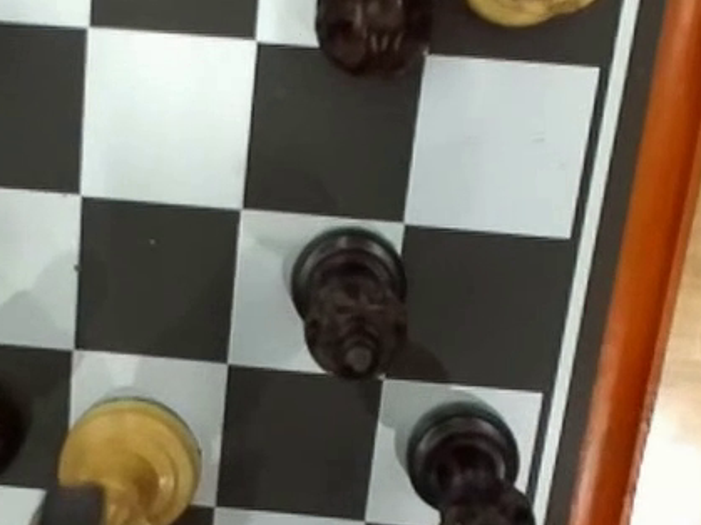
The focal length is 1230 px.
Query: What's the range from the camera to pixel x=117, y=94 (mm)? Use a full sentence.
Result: Seen from the camera, pixel x=117, y=94 lies at a depth of 291mm.
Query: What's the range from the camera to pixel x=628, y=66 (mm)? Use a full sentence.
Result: Seen from the camera, pixel x=628, y=66 lies at a depth of 294mm.
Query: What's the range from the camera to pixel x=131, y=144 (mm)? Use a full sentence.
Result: Seen from the camera, pixel x=131, y=144 lies at a depth of 294mm.
